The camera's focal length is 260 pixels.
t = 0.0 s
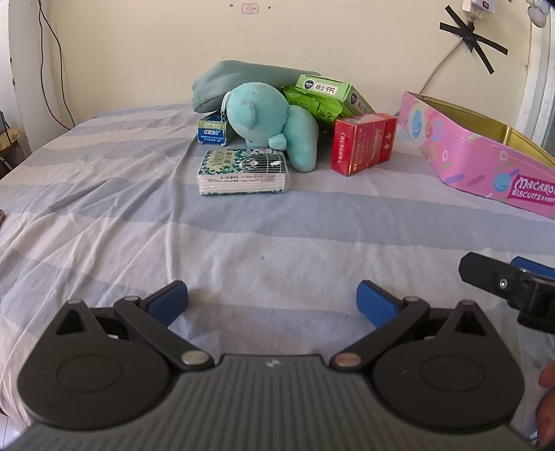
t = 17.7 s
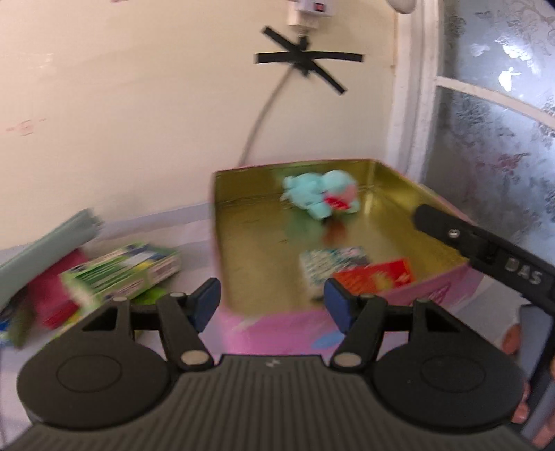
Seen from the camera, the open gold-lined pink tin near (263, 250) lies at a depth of 307 mm.
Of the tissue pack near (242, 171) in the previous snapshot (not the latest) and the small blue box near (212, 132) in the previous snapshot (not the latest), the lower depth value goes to the tissue pack.
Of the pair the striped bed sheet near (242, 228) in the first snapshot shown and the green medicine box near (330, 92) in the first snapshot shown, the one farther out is the green medicine box.
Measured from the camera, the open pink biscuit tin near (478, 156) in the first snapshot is 196 mm away.
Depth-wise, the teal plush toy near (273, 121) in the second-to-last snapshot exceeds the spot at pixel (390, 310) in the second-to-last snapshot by 118 mm.
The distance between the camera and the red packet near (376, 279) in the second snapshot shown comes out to 206 mm.
